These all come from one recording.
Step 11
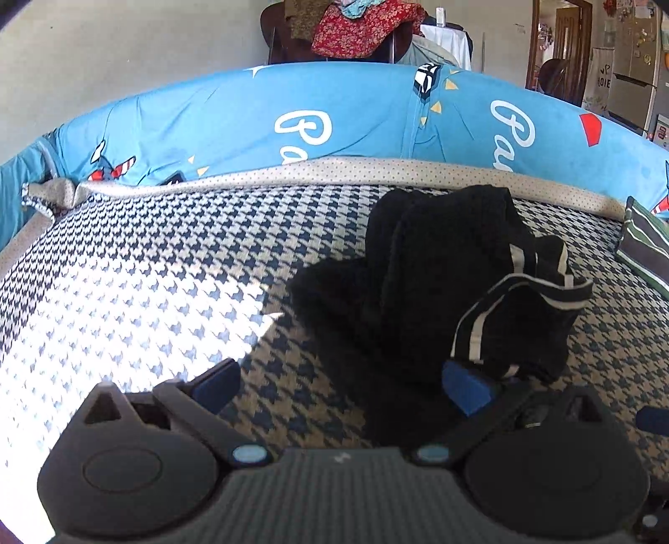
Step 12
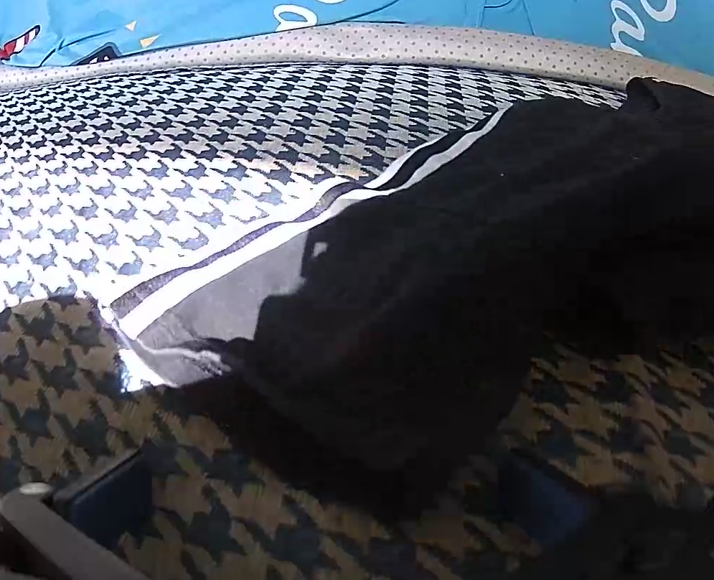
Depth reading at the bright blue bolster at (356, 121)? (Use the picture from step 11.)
~390 mm
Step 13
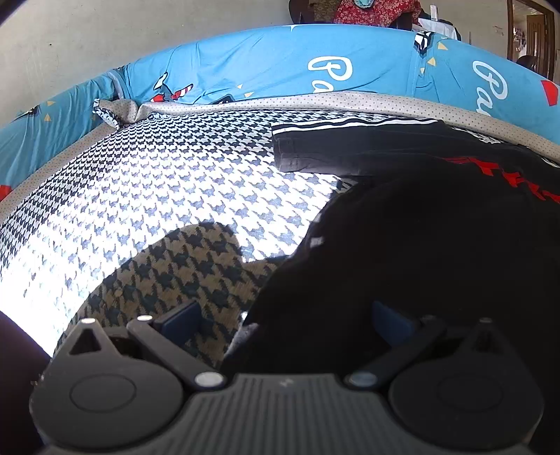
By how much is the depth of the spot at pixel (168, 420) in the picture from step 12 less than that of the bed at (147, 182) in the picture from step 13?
132 mm
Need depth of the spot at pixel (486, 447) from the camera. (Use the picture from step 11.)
~57 mm
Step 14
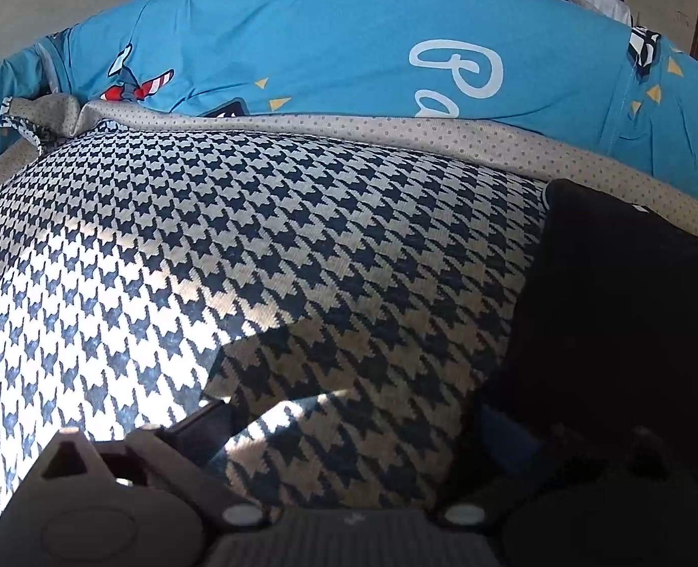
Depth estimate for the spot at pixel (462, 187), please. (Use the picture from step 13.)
~214 mm
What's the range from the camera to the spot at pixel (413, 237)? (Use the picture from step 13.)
~171 mm
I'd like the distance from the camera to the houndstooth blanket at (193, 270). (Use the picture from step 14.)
~203 mm
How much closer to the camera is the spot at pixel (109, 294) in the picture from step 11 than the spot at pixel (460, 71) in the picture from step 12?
152 mm
